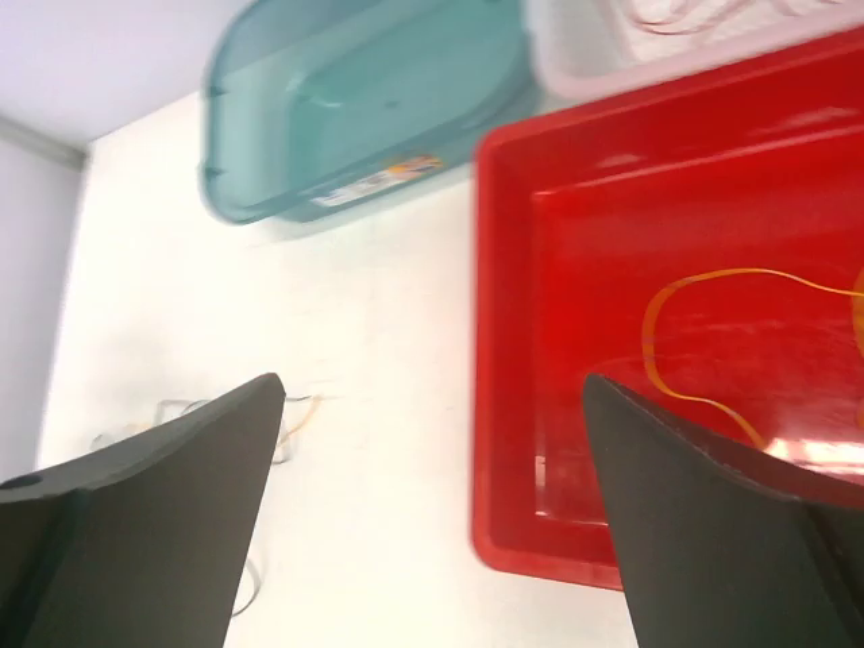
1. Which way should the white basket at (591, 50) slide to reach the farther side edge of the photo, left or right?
left
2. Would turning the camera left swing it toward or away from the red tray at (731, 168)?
away from
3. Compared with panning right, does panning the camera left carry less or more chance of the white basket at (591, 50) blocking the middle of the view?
less
